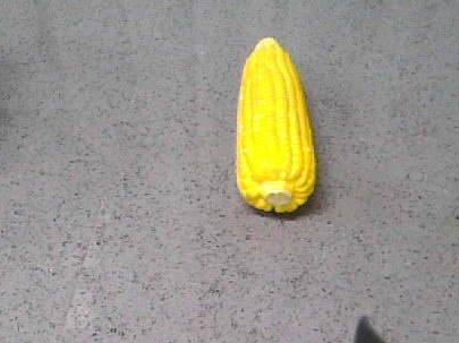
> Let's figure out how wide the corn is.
4.9 cm
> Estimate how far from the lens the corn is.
35.1 cm
